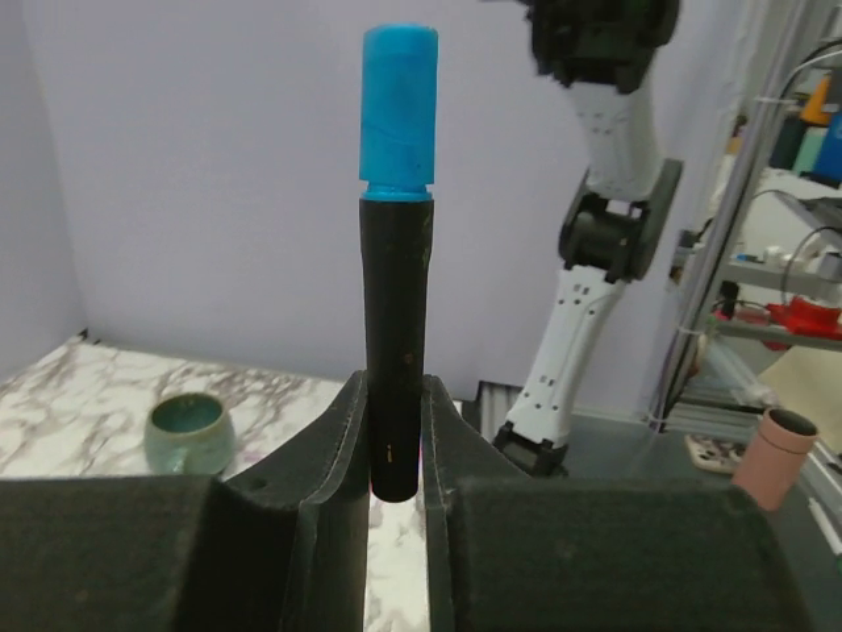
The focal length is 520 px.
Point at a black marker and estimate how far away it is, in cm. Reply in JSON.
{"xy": [395, 356], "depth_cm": 11.6}
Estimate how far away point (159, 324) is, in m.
0.947
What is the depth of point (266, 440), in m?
0.737
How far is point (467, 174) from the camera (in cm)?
77.3
